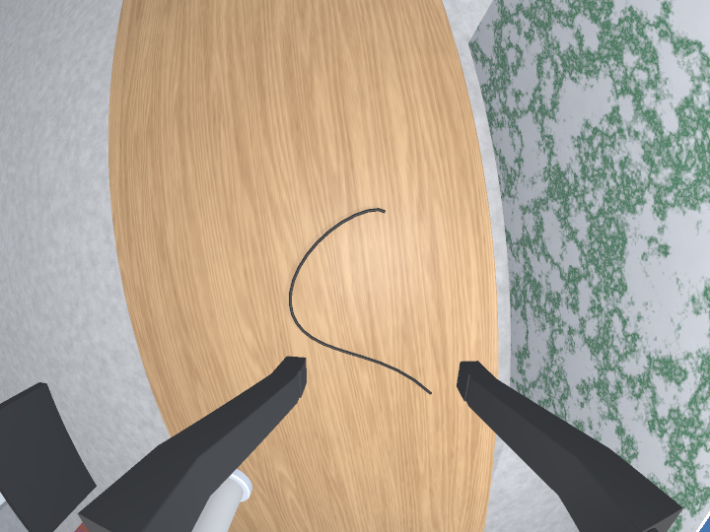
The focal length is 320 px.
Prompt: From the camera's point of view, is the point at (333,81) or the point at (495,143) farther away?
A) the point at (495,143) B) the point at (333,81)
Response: A) the point at (495,143)

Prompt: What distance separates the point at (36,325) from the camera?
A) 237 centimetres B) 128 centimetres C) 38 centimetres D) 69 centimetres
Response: B) 128 centimetres

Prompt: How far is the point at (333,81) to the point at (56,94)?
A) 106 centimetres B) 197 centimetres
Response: B) 197 centimetres

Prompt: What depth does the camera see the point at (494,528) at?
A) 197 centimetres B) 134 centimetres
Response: B) 134 centimetres

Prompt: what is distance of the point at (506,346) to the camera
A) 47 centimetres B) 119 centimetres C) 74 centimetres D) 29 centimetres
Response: B) 119 centimetres

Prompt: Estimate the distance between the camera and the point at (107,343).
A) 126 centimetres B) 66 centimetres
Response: A) 126 centimetres

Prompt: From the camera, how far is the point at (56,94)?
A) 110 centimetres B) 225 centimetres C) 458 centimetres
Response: A) 110 centimetres

